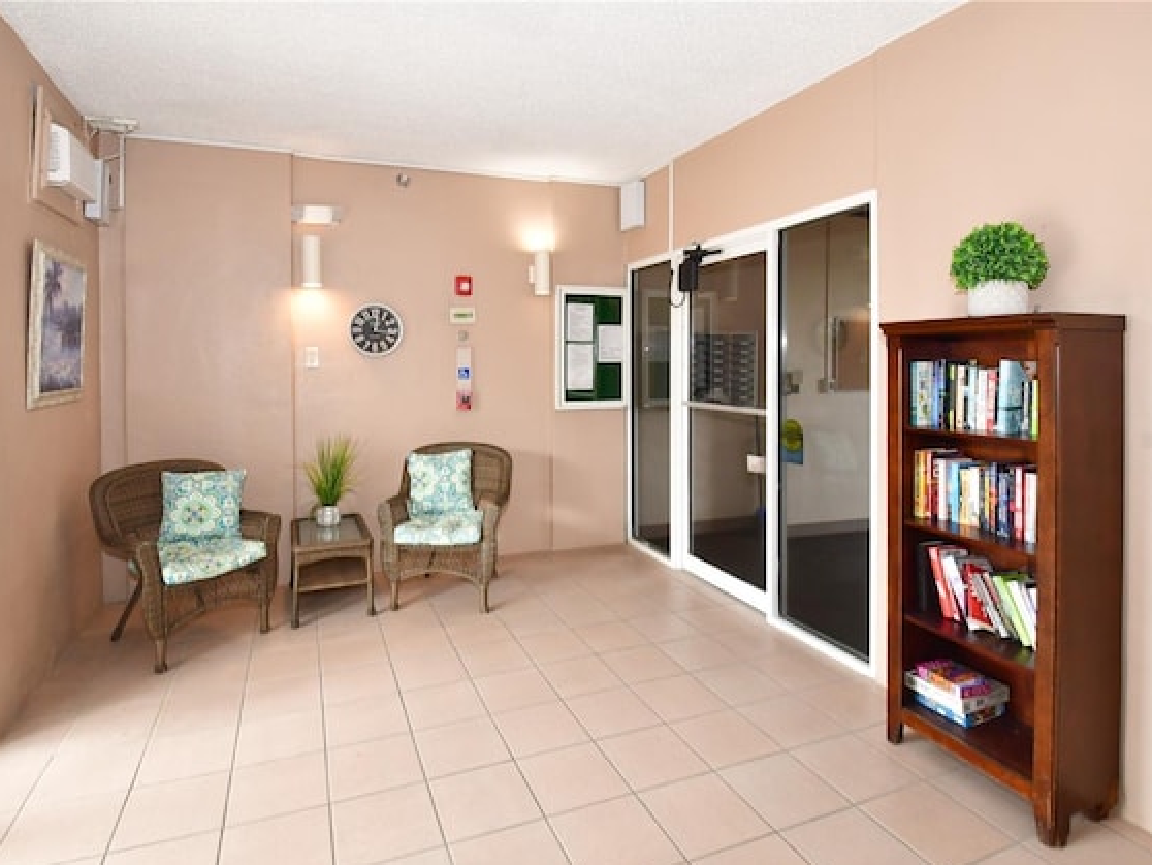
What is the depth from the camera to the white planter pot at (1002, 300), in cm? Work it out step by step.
Edge pixels: (966, 299), (1030, 296)
True size across the line of sight ≈ 21.1 cm
Apparent size = √((1030 − 966)² + (299 − 296)²) = 64 px
Focal length ≈ 740 px
Distance from the camera = focal length × true size / apparent size = 740 × 21.1 / 64 = 244.0 cm
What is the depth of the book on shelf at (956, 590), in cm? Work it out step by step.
Edge pixels: (954, 549), (955, 620)
True size across the line of sight ≈ 26.5 cm
Apparent size = √((955 − 954)² + (620 − 549)²) = 71 px
Distance from the camera = focal length × true size / apparent size = 740 × 26.5 / 71 = 276.2 cm
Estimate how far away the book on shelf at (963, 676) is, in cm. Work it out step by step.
Edge pixels: (914, 665), (1006, 696)
True size across the line of sight ≈ 36.4 cm
Apparent size = √((1006 − 914)² + (696 − 665)²) = 97 px
Distance from the camera = focal length × true size / apparent size = 740 × 36.4 / 97 = 277.7 cm
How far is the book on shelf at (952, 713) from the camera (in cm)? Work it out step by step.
Edge pixels: (912, 698), (1007, 709)
True size across the line of sight ≈ 35.1 cm
Apparent size = √((1007 − 912)² + (709 − 698)²) = 96 px
Distance from the camera = focal length × true size / apparent size = 740 × 35.1 / 96 = 270.6 cm
